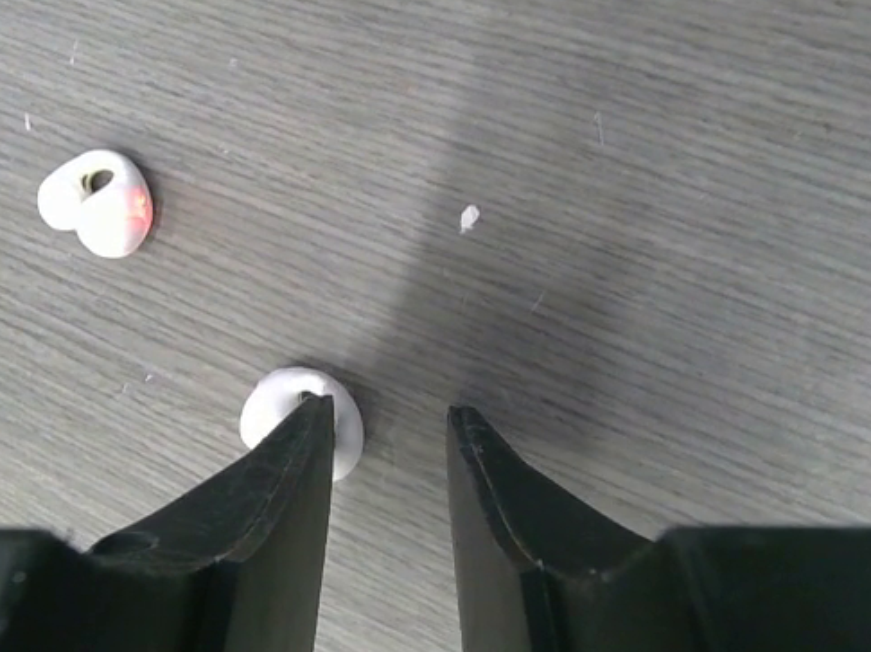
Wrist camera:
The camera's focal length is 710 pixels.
- Ignore everything else; how wide is the earbud at (96, 194) in millimeters?
- 26 mm
- Give the depth of the earbud at (96, 194) relative to the camera. Give it in millimeters.
- 155 mm
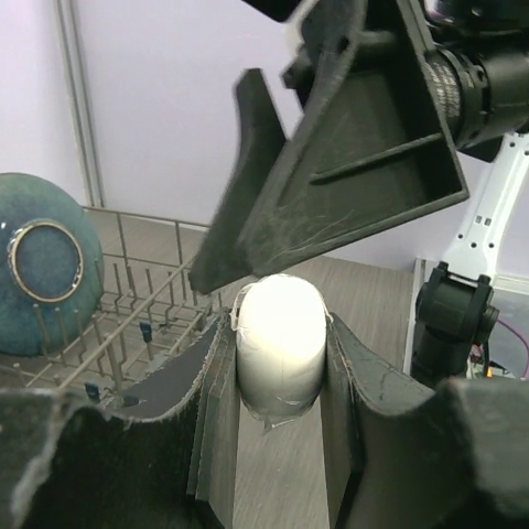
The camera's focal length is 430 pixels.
- Ignore everything else; how wide is the white pod at (280, 314) in millimeters?
- 22 mm
- Give the depth of the white pod at (280, 314) relative to the camera. Give it in millimeters.
- 112 mm
